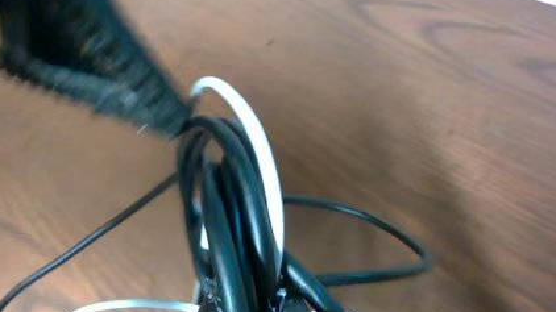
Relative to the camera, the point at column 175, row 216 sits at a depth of 36.5 cm.
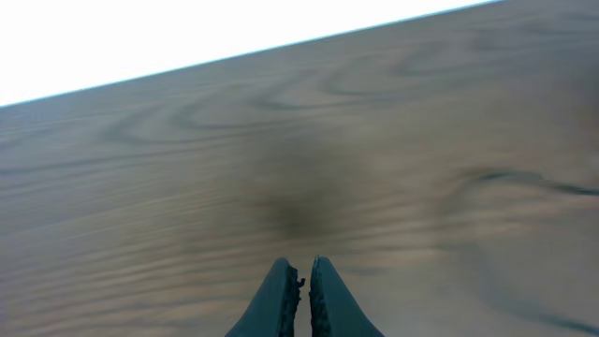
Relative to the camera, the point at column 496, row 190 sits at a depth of 32.9 cm.
